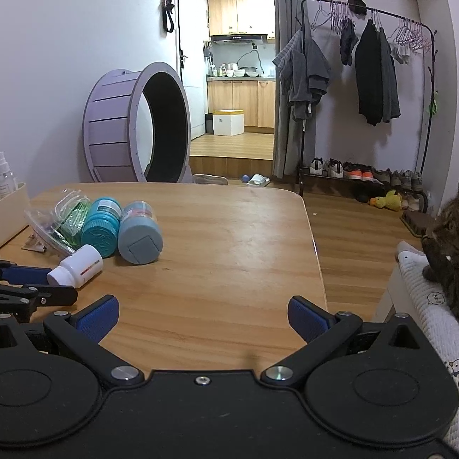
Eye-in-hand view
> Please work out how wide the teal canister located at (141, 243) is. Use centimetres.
4.5 centimetres
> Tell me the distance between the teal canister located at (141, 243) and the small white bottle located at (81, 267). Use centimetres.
7.0 centimetres
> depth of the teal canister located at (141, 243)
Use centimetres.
27.7 centimetres
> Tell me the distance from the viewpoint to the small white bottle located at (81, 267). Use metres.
0.244 metres
